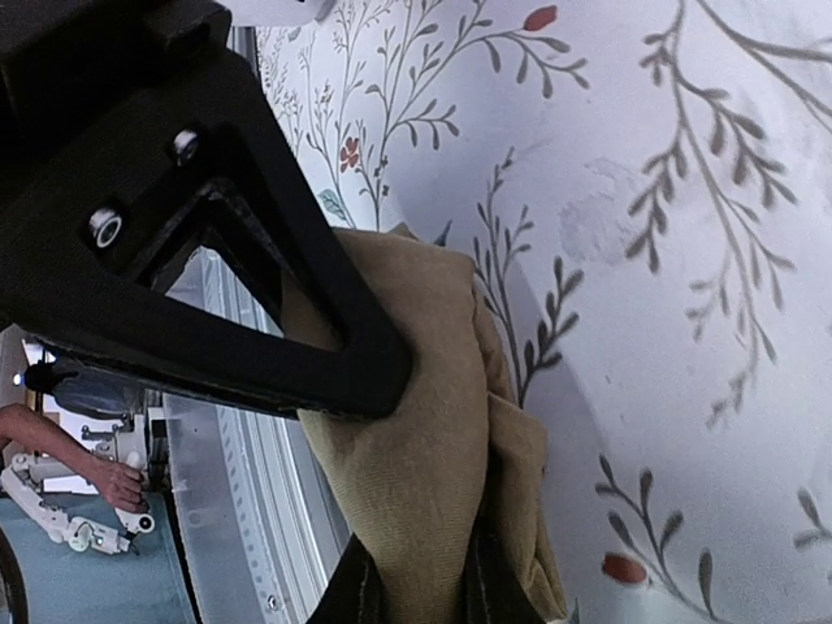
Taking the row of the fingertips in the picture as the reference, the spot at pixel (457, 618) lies below it.
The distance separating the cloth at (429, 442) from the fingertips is 33mm.
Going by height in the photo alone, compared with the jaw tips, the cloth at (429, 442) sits higher.
